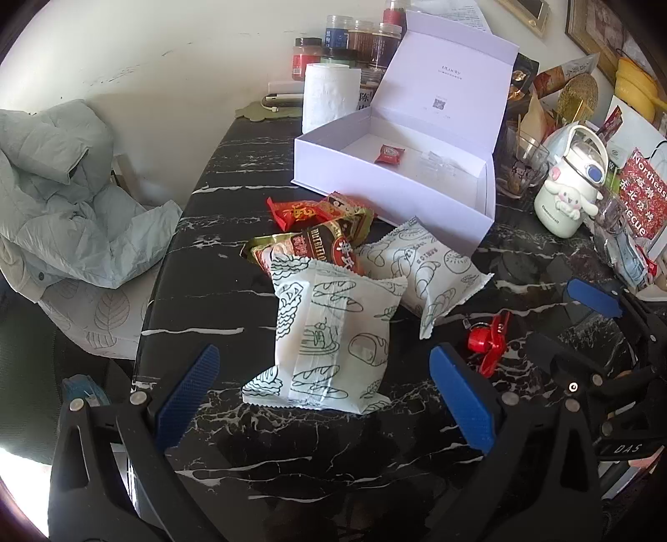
Please determine whether the small red sachet near column 390, row 154 is closer to the camera than the brown snack packet near column 309, row 250.
Answer: No.
which of the spot at column 544, row 238 and the open lavender gift box near column 388, row 188 does the camera see from farther away
Answer: My answer is the spot at column 544, row 238.
The black marbled worktop near column 209, row 267 closer than 100 mm to the lens?
Answer: No.
What margin of depth does the spot at column 232, row 279 have over the spot at column 384, row 425? Report lengths in mm.
Answer: About 64 mm.
Need the camera-distance difference: the spot at column 161, row 244 minus the spot at column 121, row 341. Report lengths in mm.
Answer: 122 mm, approximately.
what is distance of the spot at column 189, row 163 to the camera
Report lengths in mm.
Answer: The spot at column 189, row 163 sits about 641 mm away.
What depth would a depth sensor at the camera report for the spot at column 354, row 427? Report lengths in mm.
Answer: 142 mm or so.
